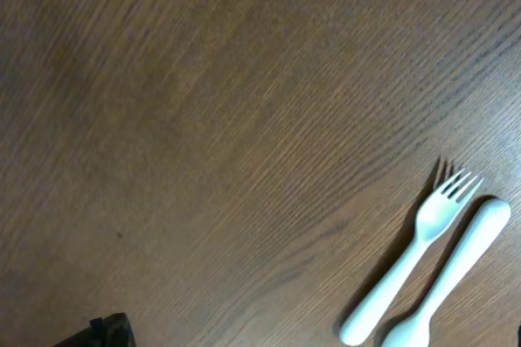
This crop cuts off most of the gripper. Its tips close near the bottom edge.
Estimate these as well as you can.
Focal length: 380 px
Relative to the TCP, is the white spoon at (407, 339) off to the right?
yes
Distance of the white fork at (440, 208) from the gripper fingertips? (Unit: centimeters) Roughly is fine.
18
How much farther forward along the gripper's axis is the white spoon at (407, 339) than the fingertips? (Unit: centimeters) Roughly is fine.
15
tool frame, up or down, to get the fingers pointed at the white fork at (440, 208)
down
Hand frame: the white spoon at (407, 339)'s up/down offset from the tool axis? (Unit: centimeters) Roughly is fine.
15 down
